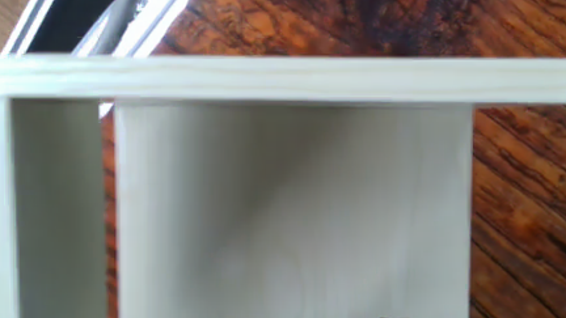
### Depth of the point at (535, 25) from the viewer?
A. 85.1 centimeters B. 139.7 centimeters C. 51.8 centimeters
C

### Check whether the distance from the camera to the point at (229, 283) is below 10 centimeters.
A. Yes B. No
B

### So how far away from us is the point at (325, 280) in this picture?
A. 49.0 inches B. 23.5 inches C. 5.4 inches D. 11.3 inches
D

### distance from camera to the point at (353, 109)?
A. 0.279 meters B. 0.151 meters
A

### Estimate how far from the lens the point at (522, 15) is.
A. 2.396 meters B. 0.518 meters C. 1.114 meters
B

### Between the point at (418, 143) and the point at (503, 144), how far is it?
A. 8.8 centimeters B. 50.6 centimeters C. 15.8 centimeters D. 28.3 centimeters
D

